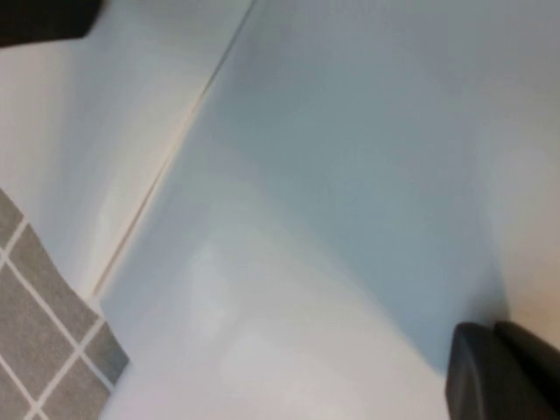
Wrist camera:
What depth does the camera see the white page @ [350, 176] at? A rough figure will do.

~13 cm.

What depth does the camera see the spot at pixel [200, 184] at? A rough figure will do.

~15 cm.

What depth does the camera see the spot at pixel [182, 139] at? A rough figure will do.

~15 cm.

